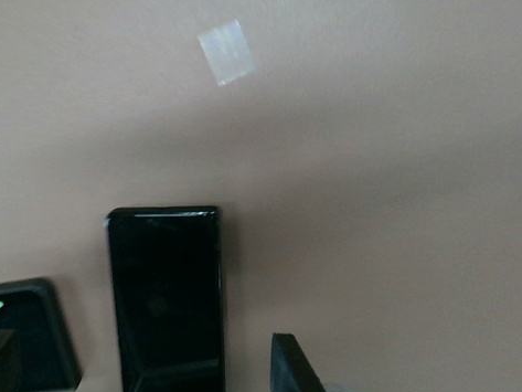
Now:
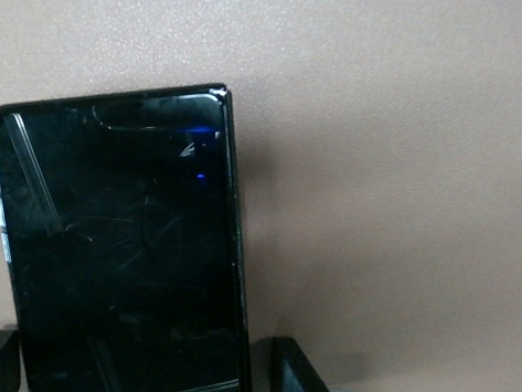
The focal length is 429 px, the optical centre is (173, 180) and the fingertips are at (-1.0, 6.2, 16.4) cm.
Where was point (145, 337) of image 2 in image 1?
[159, 314]
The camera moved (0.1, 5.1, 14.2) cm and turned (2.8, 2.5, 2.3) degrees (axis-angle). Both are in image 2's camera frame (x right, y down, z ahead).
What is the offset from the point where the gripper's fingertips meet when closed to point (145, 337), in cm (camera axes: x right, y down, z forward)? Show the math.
Match in image 1: (159, 314)
Lens distortion: small
With the camera's turn undone = (159, 314) rotated by (-2.8, -2.5, -2.3) degrees = (146, 339)
Shift in y = 339 - 337 = 2 px, too small to triangulate
Depth by eye: about 12.7 cm
Right of the camera = (x - centre x) * depth / focal length = (145 - 173) * 12.7 / 429 = -0.8 cm
Down from the camera = (y - centre y) * depth / focal length = (337 - 180) * 12.7 / 429 = 4.6 cm
From the fingertips = (right, down, depth) - fingertips = (-0.8, 4.6, 12.7) - (-1.0, 6.2, 16.4) = (0.2, -1.6, -3.7) cm
Would closing now pinch that exact spot? no
